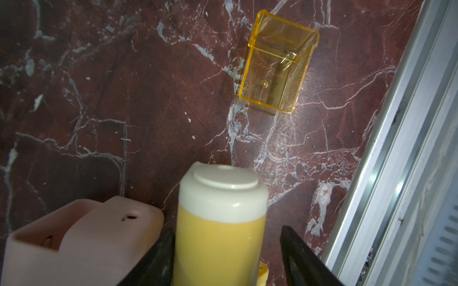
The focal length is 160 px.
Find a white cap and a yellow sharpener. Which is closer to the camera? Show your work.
White cap: at (223, 192), depth ≈ 6.7 cm
Yellow sharpener: at (282, 43), depth ≈ 14.2 cm
Compare the depths: 6.7 < 14.2
Closer: white cap
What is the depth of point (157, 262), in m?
0.070
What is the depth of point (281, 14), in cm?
14.5
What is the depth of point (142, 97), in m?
0.144
